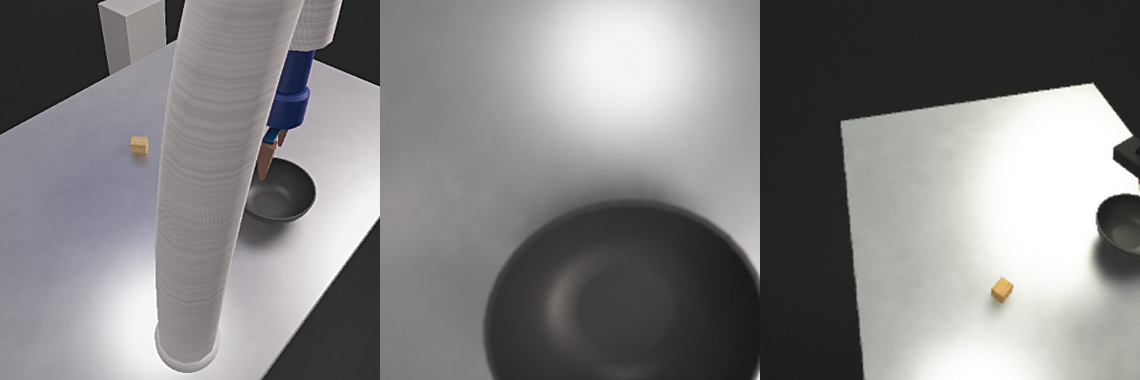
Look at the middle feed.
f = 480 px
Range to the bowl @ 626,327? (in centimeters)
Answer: 26.8 cm
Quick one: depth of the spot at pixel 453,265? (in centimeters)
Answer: 27.6 cm
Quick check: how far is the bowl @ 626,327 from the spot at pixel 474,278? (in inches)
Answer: 3.7 in
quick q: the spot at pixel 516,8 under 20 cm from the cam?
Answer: no
